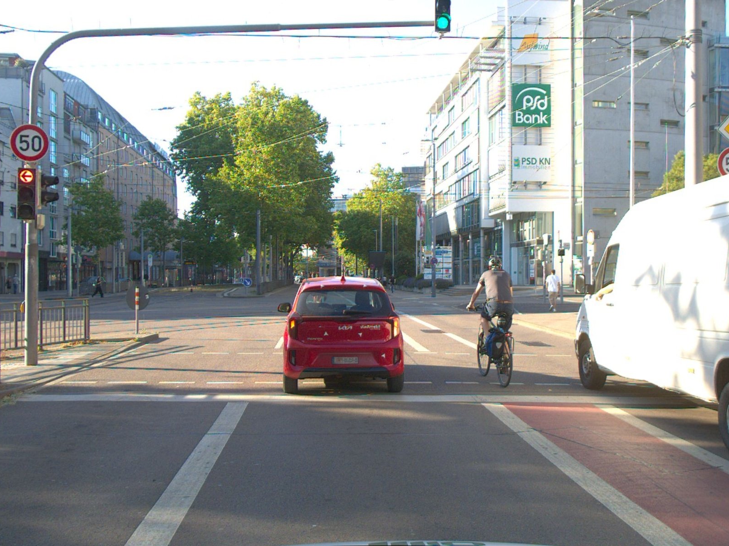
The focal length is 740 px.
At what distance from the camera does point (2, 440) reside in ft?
22.8

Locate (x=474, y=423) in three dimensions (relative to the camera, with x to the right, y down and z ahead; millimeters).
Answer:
(1162, 1527, 7779)

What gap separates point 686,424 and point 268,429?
4502 mm

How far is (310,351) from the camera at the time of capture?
9.11 metres

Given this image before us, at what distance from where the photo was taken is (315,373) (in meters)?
9.20

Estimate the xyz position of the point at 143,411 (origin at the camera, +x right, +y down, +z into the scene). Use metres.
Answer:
(-2.51, 1.49, 8.44)

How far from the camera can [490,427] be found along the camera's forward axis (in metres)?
7.49

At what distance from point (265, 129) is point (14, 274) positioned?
1294 inches

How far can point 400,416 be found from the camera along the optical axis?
8234 millimetres

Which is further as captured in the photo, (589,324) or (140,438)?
(589,324)

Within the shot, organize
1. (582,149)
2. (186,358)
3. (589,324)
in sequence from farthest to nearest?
(582,149) > (186,358) > (589,324)

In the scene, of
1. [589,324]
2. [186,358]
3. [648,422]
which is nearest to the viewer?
[648,422]

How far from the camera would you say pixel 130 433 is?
719cm

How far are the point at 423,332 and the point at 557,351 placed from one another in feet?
17.0

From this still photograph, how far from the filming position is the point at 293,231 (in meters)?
63.3

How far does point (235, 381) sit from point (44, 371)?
3.34 m

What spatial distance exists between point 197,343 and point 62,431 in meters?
9.37

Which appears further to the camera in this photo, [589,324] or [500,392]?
[589,324]

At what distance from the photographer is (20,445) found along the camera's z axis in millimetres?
6800

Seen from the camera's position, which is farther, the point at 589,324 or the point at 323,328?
the point at 589,324

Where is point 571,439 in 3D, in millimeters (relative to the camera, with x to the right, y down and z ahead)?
(1995, 1528, 7040)

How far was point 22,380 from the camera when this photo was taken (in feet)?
35.3

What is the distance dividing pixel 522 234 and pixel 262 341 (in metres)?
55.7
